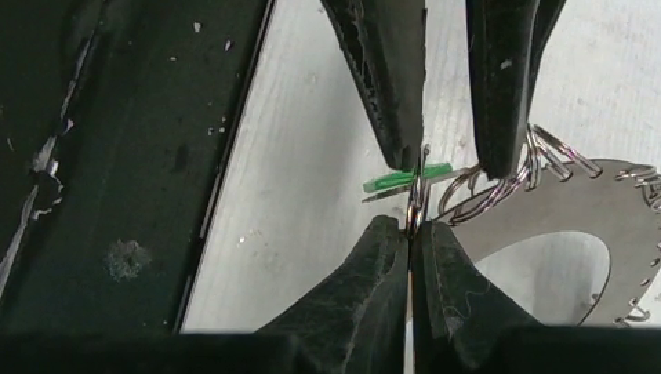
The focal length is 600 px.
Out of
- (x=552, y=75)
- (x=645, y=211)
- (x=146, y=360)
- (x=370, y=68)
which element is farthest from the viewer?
(x=552, y=75)

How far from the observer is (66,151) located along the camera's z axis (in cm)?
25.2

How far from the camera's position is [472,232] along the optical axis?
0.157 m

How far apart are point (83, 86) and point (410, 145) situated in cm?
17.7

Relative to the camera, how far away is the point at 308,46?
264mm

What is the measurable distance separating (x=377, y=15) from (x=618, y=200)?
9.7 cm

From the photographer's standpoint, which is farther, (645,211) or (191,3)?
(191,3)

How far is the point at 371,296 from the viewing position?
96 mm

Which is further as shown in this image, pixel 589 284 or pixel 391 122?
pixel 589 284

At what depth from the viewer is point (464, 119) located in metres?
0.263

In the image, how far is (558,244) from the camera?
0.848 ft

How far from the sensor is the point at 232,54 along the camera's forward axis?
262 mm

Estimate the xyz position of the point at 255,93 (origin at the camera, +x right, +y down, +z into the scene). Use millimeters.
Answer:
(-31, -40, 260)

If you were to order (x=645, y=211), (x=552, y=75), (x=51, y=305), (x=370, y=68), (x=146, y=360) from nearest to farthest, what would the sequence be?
(x=146, y=360) → (x=370, y=68) → (x=645, y=211) → (x=51, y=305) → (x=552, y=75)

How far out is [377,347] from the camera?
0.094 meters

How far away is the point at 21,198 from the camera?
0.816 ft

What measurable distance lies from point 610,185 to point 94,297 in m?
0.193

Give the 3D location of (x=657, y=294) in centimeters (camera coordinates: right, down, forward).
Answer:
(15.0, 5.0, 25.8)

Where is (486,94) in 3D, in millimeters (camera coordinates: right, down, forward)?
(28, -17, 105)

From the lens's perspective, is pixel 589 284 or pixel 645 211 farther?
pixel 589 284

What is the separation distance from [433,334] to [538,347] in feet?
0.151

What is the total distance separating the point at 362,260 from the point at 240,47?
172 millimetres

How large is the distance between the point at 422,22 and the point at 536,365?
10.6 centimetres
